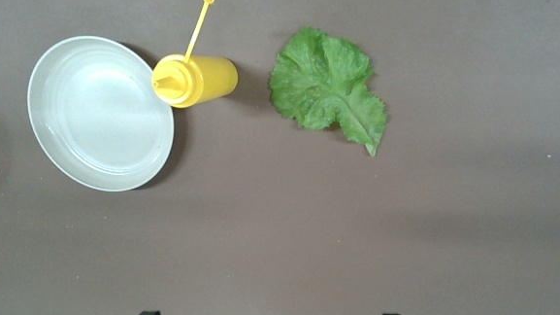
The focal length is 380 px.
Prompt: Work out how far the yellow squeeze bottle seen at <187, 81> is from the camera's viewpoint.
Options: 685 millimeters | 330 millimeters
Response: 330 millimeters

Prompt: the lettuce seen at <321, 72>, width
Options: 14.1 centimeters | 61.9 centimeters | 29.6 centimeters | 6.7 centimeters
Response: 14.1 centimeters

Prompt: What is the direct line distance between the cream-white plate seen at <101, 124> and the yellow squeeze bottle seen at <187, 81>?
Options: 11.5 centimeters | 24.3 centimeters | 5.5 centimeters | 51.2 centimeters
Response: 24.3 centimeters

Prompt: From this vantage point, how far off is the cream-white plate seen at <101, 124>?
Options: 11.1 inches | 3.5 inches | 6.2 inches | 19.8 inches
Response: 19.8 inches

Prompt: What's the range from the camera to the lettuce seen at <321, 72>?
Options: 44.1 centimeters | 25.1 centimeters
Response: 44.1 centimeters

